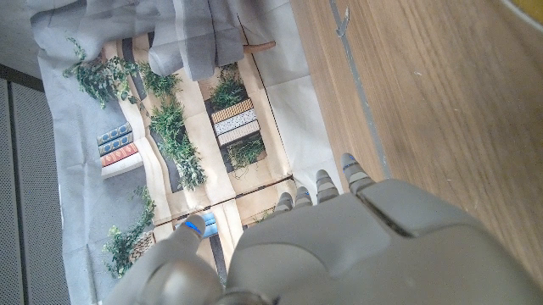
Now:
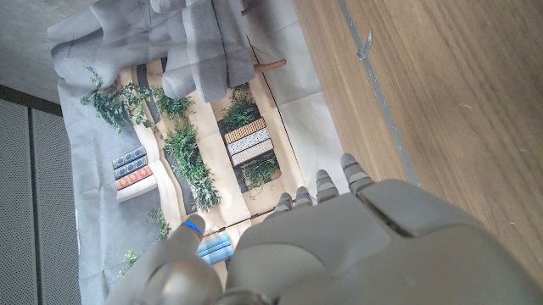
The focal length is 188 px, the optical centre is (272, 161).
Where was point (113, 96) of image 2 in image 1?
[97, 69]
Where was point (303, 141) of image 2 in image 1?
[289, 124]
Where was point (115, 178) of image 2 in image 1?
[100, 154]
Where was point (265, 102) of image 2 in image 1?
[253, 83]
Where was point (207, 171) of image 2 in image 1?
[193, 150]
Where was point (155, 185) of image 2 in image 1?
[141, 163]
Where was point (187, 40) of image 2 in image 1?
[176, 15]
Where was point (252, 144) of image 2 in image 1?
[239, 124]
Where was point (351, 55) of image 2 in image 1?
[332, 33]
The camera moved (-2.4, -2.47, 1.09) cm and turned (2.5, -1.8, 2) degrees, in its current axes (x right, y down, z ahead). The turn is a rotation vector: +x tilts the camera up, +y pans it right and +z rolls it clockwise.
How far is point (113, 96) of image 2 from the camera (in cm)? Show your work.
In image 1: (97, 69)
Lens distortion: small, but non-square pixels can throw off triangulation
Depth ≈ 59.2 cm
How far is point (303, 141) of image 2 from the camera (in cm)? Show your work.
In image 1: (289, 124)
Lens distortion: small
Corrected for the turn = (289, 124) rotated by (-2.5, 1.8, -2) degrees = (294, 132)
Parallax in x = 294 - 303 = -9 px, too small to triangulate
Depth ≈ 51.5 cm
